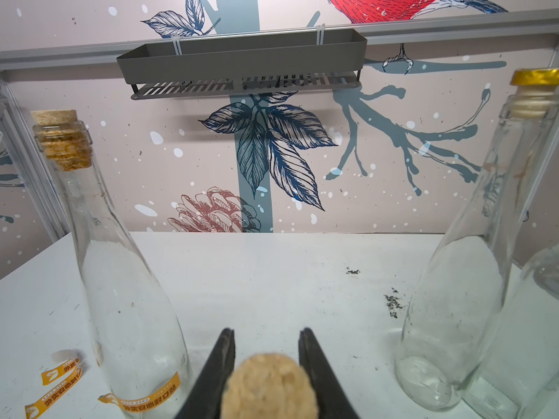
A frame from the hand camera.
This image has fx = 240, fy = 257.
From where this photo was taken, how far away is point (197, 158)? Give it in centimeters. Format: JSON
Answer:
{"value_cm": 59.8}
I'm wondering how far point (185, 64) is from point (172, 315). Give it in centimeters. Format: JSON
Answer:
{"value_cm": 34.4}
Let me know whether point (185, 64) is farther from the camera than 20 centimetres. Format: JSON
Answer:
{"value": true}
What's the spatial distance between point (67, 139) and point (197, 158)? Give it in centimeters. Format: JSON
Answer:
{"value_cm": 47.0}
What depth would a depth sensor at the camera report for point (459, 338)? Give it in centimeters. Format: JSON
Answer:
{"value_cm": 25.0}
